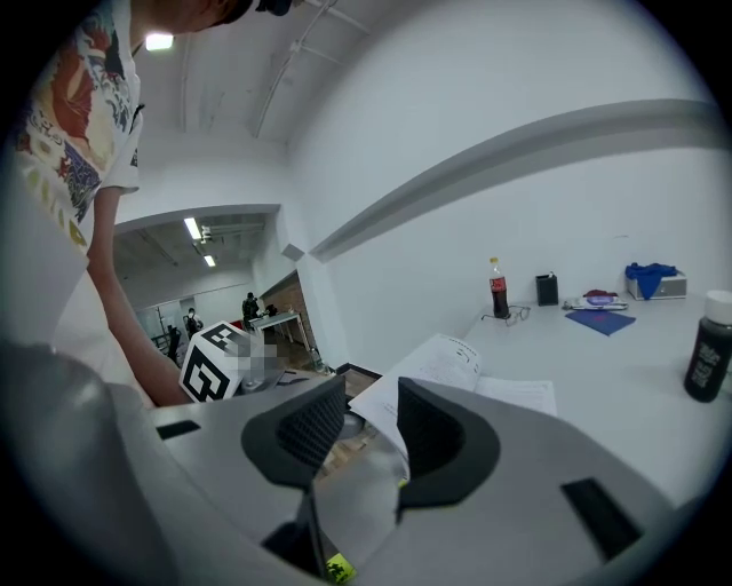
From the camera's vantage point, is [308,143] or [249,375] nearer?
[249,375]

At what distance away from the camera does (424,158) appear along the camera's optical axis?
725mm

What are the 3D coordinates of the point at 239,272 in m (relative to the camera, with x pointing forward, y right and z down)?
(5.425, -4.689, -0.784)

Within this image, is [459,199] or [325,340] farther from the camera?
[325,340]

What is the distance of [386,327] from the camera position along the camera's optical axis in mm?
1448

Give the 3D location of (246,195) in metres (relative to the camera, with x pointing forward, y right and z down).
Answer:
(1.547, -1.369, -1.117)

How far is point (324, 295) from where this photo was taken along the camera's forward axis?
196.2cm

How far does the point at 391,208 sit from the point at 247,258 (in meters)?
6.398

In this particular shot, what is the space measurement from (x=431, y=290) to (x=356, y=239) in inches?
31.44

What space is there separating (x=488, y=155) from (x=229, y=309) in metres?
7.273

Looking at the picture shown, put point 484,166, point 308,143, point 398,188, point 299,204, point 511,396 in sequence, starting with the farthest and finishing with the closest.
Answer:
point 299,204 > point 308,143 > point 398,188 > point 484,166 > point 511,396

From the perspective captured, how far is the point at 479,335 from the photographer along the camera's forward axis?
1.729 feet

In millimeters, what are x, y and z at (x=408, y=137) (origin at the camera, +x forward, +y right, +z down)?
(746, 223, -862)

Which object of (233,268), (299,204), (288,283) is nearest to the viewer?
(299,204)

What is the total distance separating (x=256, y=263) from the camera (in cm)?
495.7

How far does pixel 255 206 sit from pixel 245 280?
5.060 meters

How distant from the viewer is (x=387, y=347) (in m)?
1.493

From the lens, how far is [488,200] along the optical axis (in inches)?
27.15

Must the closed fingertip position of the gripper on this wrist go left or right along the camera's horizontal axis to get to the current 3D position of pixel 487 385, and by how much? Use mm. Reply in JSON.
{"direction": "right", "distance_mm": 243}

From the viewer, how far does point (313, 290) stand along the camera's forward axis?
1919mm

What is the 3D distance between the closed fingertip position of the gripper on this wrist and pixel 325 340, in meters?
2.025

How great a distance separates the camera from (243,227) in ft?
10.531

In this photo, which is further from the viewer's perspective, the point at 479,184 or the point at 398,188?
the point at 398,188

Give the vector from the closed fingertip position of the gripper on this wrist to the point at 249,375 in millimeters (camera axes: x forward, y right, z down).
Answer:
(42, -115, 31)

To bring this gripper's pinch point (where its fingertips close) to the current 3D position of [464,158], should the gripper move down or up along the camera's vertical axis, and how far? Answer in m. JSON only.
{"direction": "up", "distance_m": 0.705}

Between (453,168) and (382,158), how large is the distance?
43.6cm

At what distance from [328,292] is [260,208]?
132.7 centimetres
